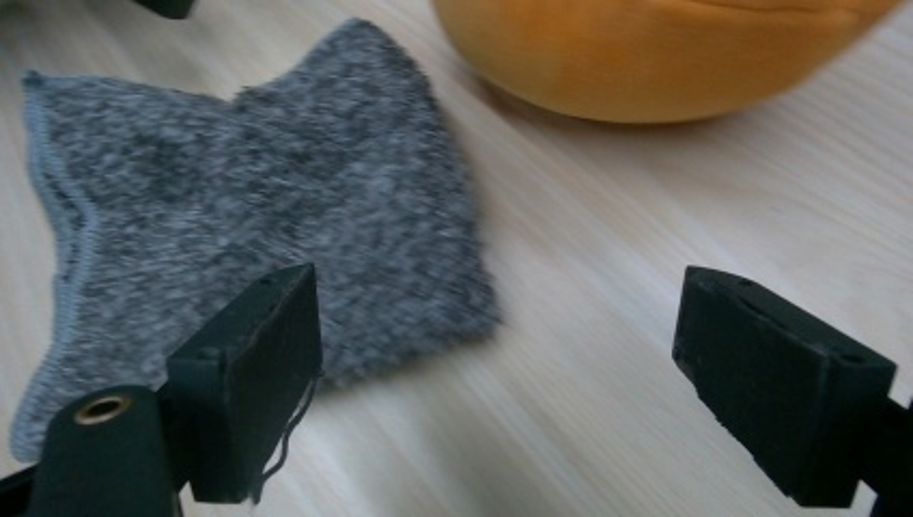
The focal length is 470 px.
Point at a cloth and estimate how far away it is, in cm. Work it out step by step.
Location: (248, 203)
Opposite edges: (59, 261), (471, 182)
Size in the image = sqrt((471 - 59)**2 + (261 - 182)**2) = 420 px
Real size ~ 14.4 cm
Depth = focal length * real size / size in the image = 470 * 14.4 / 420 = 16.1 cm
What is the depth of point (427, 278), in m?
0.141
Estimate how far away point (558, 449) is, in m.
0.137
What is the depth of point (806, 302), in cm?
15.0
